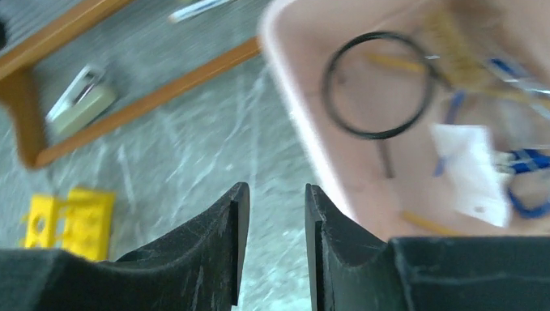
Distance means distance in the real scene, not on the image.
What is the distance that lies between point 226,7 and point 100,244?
1.206 feet

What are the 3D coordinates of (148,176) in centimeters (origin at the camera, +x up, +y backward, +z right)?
(-2.9, -49.2, -17.4)

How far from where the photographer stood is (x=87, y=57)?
0.55 m

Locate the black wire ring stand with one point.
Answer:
[378,85]

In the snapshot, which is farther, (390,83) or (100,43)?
(100,43)

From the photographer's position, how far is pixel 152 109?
499 mm

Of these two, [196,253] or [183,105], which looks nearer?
[196,253]

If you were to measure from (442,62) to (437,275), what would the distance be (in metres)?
0.33

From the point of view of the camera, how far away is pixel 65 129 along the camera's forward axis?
507 mm

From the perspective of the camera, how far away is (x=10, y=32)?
0.38 metres

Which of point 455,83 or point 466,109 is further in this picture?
point 466,109

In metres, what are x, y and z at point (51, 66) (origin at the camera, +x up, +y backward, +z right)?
(0.146, -0.585, -0.366)

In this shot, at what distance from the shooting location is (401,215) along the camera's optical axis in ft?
1.18

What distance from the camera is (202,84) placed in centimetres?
46.9

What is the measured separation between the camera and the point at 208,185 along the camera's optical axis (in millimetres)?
454

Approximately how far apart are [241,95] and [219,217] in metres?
0.35

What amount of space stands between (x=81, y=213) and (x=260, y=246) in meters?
0.28

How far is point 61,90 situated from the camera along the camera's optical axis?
57.2 centimetres
